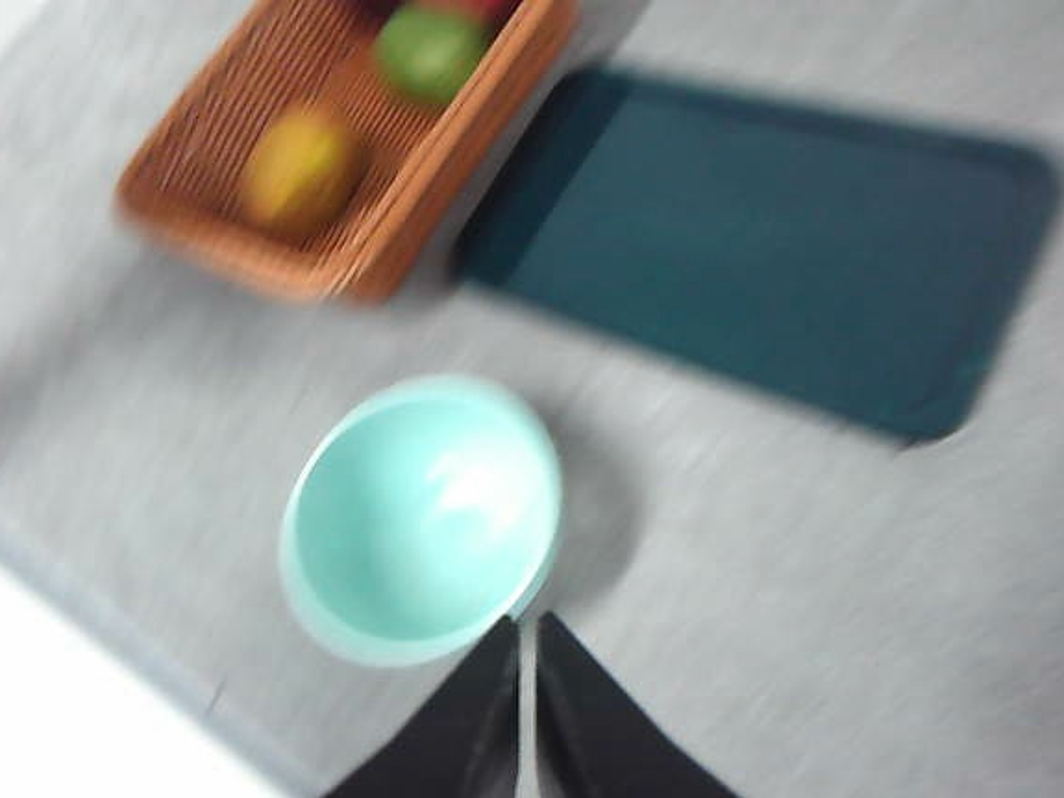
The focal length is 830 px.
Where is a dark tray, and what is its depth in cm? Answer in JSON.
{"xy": [768, 243], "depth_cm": 40.4}
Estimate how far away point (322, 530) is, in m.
0.376
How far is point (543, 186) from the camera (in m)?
0.462
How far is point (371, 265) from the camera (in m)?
0.409
